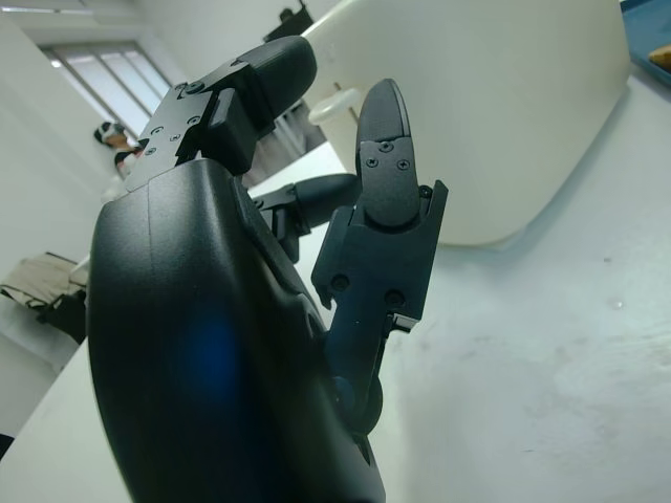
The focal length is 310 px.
Pixel column 599, row 357 appears at a camera distance of 5.3 inches.
Of the two, pixel column 460, row 237 and pixel column 505, row 82, the one nearest the camera is pixel column 505, row 82.
Judging by eye, pixel column 507, row 419 is 5.4 inches from the camera.
The photo places pixel column 608, row 227 at a depth of 6.8 inches.
In this image, the depth of pixel column 432, row 90 is roughly 6.1 inches.
The distance separating pixel column 507, row 419 and pixel column 599, row 357 is roughly 1.9 inches.
The estimated depth of pixel column 329, row 105 from the camera is 7.0 inches.
